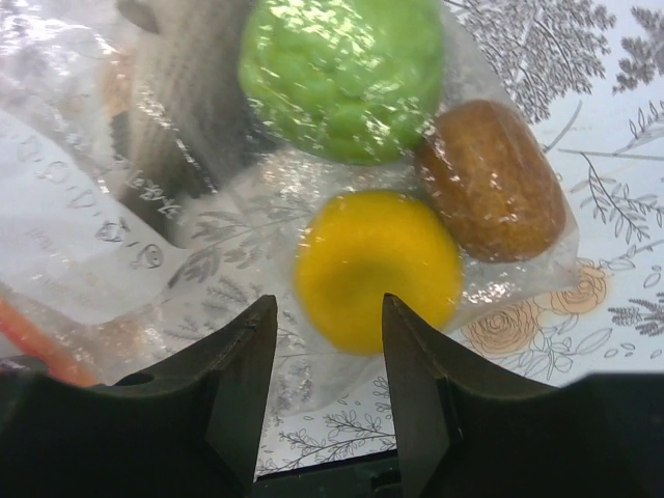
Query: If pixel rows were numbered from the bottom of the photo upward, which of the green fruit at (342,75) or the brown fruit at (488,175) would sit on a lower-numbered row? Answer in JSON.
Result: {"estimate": "the brown fruit"}
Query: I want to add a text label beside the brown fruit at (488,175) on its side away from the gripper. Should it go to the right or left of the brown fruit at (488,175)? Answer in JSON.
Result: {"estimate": "right"}
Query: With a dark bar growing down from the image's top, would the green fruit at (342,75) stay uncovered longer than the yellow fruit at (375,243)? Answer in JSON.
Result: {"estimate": "no"}
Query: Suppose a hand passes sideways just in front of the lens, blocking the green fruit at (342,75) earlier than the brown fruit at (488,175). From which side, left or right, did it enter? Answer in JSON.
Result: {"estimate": "left"}
